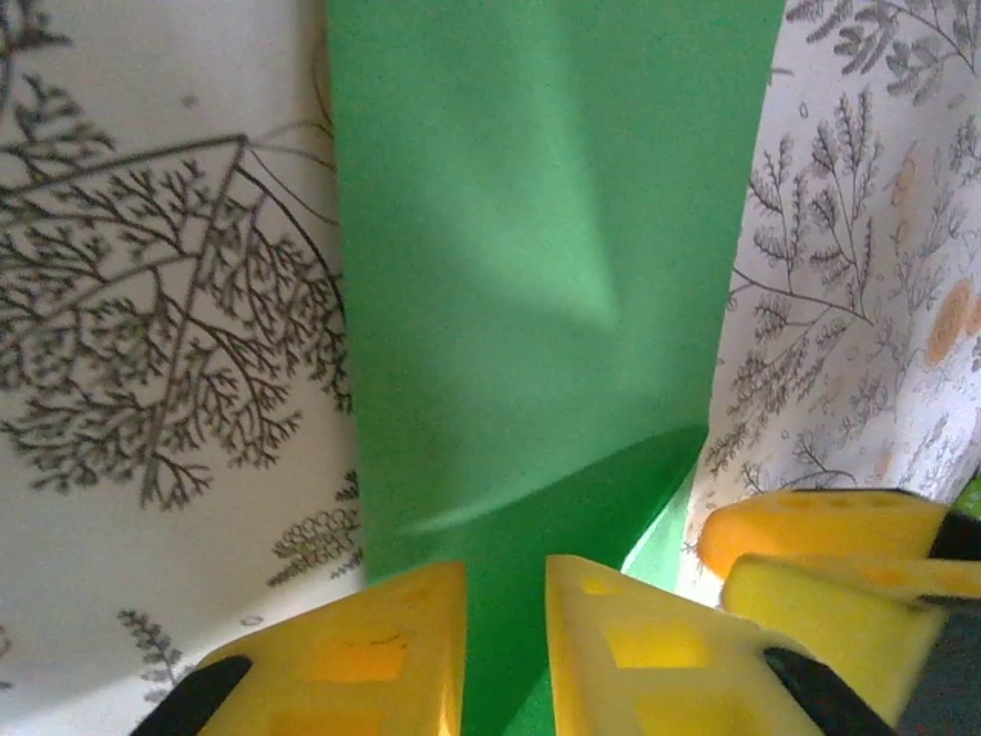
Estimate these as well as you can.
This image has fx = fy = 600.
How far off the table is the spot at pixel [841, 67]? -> 0.0cm
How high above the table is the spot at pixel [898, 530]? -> 3.9cm
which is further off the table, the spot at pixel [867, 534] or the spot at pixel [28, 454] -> the spot at pixel [867, 534]
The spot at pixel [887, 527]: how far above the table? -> 3.7cm
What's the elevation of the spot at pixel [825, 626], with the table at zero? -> 4.7cm
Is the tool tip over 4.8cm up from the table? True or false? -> false
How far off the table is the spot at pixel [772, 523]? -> 1.7cm
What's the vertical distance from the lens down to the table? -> 7.7cm
